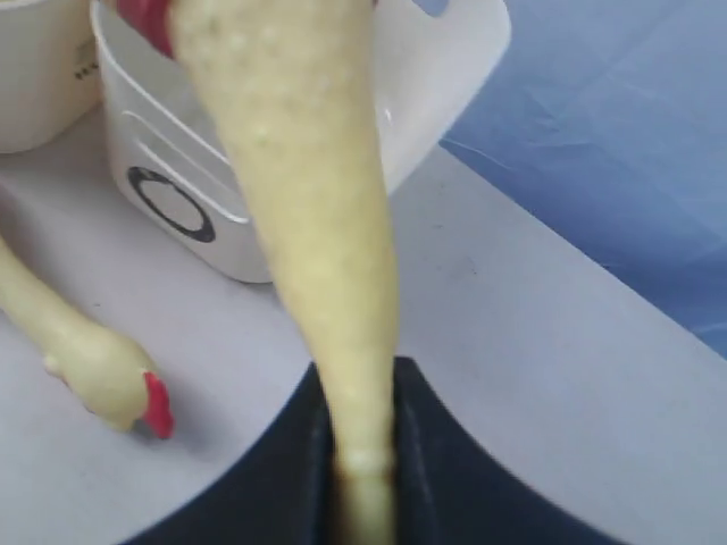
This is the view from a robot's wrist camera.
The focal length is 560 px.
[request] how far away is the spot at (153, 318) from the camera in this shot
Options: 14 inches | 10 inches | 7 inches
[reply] 14 inches
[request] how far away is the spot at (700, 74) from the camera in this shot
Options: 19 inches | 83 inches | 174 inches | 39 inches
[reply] 19 inches
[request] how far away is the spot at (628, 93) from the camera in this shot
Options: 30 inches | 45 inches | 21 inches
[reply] 21 inches
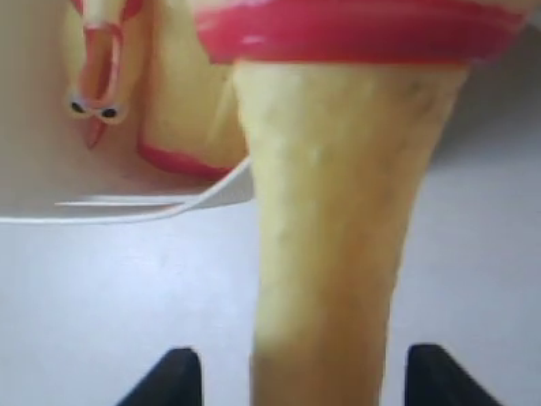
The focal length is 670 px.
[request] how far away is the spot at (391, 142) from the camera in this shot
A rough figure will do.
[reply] 4 inches
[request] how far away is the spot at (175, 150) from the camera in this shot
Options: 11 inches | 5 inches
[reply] 11 inches
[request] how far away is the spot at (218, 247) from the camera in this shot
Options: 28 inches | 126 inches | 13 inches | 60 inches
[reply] 13 inches
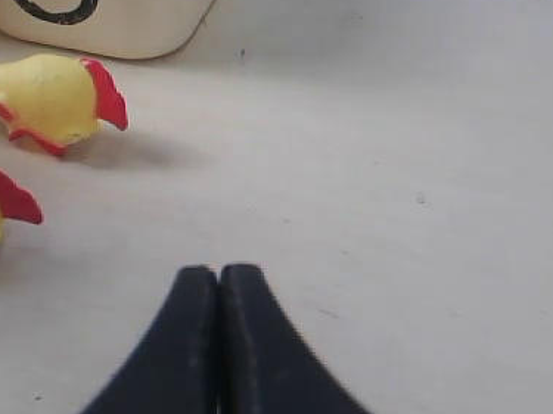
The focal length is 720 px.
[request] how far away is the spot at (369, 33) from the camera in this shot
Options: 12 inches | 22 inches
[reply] 22 inches
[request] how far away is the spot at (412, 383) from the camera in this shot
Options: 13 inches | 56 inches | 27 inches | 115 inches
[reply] 13 inches
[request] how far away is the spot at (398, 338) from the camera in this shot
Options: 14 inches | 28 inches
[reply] 14 inches
